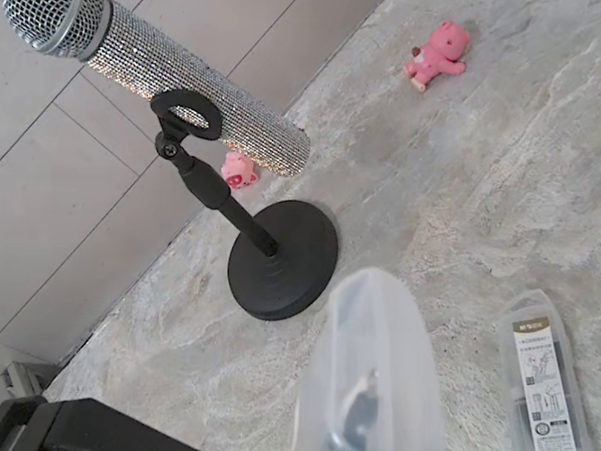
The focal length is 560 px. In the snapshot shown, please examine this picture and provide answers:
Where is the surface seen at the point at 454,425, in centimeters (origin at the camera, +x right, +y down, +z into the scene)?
(11.3, 13.8, 40.5)

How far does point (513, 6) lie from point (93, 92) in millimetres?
428

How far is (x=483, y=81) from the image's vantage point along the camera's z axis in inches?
21.02

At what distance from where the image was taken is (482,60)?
54.5 cm

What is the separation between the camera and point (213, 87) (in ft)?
1.26

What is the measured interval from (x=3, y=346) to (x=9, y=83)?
29.5 cm

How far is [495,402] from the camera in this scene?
0.40 m

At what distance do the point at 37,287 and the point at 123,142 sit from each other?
0.19 m

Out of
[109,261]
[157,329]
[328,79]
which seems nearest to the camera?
[157,329]

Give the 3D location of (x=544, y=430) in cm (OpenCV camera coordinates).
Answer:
(16.7, 13.1, 37.4)

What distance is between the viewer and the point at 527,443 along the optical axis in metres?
0.38

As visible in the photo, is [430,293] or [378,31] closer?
[430,293]

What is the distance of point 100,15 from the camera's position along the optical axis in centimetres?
32.6

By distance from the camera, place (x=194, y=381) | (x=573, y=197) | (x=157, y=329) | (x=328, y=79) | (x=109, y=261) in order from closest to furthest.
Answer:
(x=573, y=197)
(x=194, y=381)
(x=157, y=329)
(x=328, y=79)
(x=109, y=261)

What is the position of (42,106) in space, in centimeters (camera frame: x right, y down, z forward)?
(-25.1, -10.7, 56.0)

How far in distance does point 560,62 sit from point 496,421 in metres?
0.30

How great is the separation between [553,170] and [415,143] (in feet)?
0.43

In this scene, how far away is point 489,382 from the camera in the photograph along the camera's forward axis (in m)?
0.41

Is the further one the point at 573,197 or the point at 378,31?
the point at 378,31

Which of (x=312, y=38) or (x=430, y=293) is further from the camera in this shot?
(x=312, y=38)

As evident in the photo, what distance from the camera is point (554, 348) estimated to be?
0.40 m

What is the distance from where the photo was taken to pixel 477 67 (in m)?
0.54

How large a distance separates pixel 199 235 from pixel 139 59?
0.981 feet
